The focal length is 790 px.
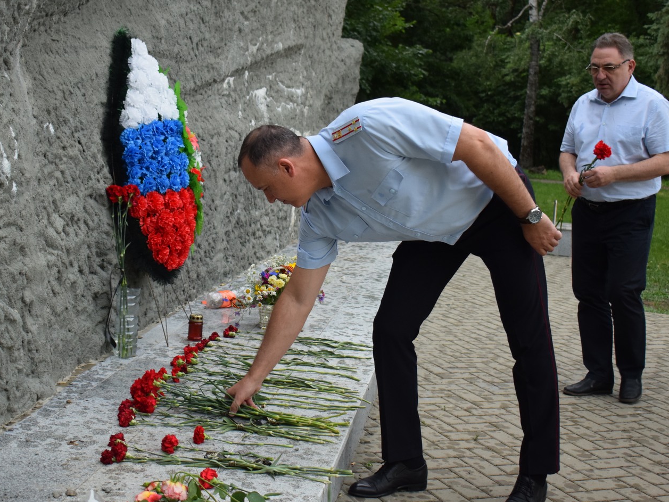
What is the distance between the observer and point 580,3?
30939 mm

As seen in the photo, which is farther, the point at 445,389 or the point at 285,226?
the point at 285,226

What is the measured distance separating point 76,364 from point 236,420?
120cm

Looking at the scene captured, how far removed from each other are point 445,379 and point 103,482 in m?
2.71

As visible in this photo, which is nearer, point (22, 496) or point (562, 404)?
point (22, 496)

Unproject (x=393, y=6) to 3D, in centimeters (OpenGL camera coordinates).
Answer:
(144, 596, -1957)

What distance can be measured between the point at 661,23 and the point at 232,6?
1722 centimetres

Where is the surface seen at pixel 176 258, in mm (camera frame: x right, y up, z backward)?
(-916, -46, -4566)

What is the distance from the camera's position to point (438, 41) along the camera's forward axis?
28215 mm

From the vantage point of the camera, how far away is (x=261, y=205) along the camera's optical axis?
25.0 feet

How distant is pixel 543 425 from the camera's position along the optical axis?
3137mm

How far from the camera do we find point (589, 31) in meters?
29.6

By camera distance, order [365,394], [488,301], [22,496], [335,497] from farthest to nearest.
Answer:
[488,301] > [365,394] > [335,497] > [22,496]

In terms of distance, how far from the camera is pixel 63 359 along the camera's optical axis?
12.9 ft

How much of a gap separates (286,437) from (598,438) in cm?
178

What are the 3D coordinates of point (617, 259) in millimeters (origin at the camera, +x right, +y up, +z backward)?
(1598, -49, -4569)

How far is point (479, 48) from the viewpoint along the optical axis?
89.9 feet

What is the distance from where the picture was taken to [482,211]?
310cm

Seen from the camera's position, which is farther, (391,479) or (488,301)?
(488,301)

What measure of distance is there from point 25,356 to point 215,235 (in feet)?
9.31

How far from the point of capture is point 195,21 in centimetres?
583

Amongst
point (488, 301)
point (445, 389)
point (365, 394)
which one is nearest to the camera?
point (365, 394)

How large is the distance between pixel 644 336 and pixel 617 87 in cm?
145
